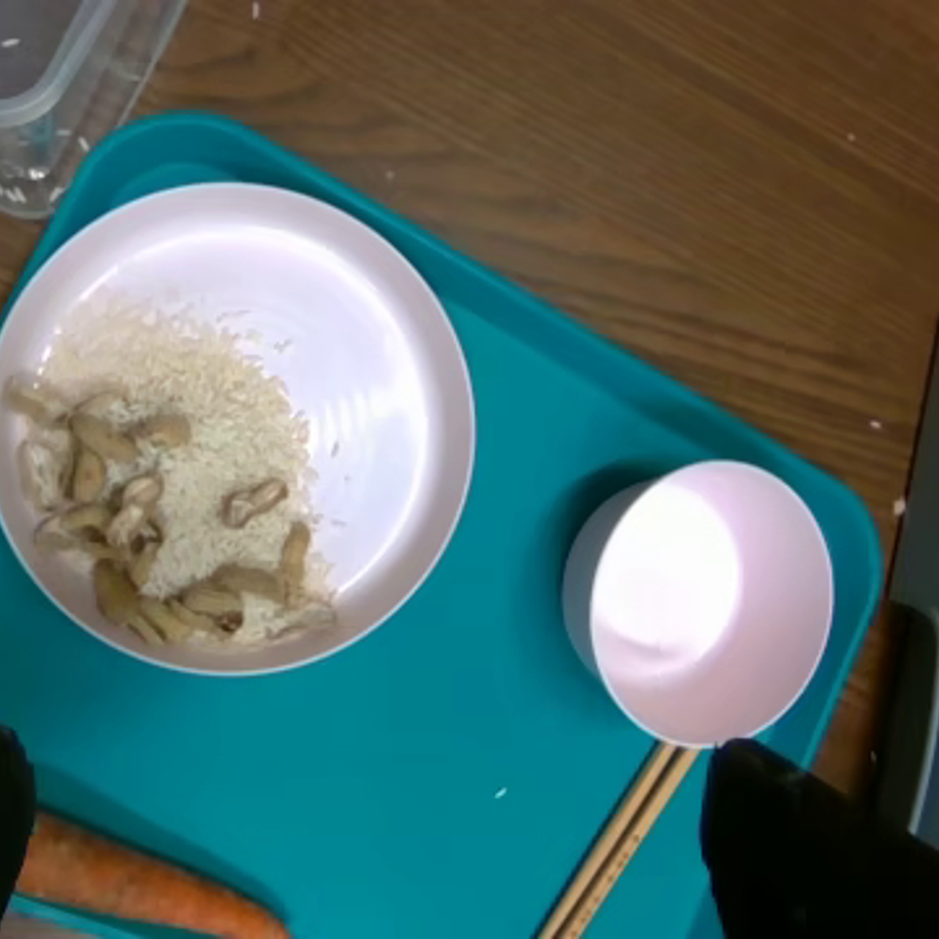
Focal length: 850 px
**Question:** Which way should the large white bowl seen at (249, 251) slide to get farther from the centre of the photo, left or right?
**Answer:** Left.

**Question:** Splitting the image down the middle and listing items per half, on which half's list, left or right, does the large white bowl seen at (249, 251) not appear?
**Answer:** Right.

